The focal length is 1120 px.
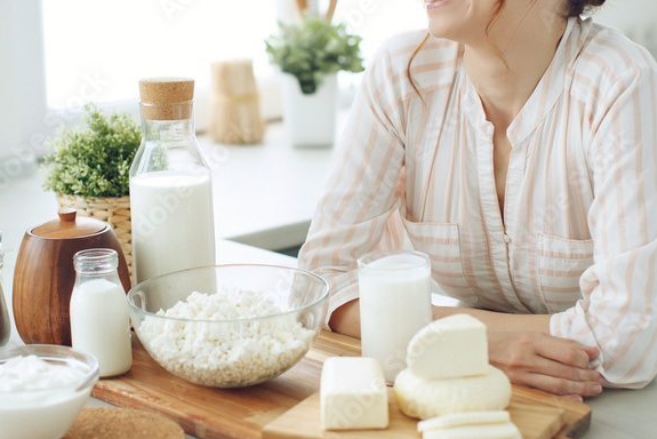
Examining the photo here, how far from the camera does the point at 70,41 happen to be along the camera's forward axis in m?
2.49

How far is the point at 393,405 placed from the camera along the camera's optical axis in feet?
3.71

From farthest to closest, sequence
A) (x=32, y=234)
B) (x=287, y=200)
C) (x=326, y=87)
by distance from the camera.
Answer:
(x=326, y=87), (x=287, y=200), (x=32, y=234)

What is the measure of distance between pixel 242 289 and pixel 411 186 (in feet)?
1.26

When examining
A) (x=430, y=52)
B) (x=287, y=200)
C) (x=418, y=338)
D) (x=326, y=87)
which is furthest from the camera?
(x=326, y=87)

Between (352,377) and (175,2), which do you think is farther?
(175,2)

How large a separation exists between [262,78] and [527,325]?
165 centimetres

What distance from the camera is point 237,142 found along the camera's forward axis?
8.76 ft

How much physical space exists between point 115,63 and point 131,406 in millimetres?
1494

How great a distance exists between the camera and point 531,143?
1.48m

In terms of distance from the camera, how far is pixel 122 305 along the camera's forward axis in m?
1.26

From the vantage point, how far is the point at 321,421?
3.57 feet

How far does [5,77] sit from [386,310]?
1345 mm

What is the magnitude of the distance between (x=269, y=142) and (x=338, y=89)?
347 mm

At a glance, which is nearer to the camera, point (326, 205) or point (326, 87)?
point (326, 205)

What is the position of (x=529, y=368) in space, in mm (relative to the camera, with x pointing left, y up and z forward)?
(-220, -163, 1238)

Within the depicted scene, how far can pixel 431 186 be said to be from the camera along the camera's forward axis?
1.58 metres

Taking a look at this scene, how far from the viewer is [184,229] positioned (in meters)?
1.36

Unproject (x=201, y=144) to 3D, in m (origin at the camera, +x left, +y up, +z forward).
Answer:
(0.30, 0.18, 2.66)

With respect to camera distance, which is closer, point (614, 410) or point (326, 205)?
point (614, 410)

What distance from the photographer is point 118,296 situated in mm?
1257

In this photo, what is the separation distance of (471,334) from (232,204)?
111cm

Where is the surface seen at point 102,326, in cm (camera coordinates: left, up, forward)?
(25, -12, 125)
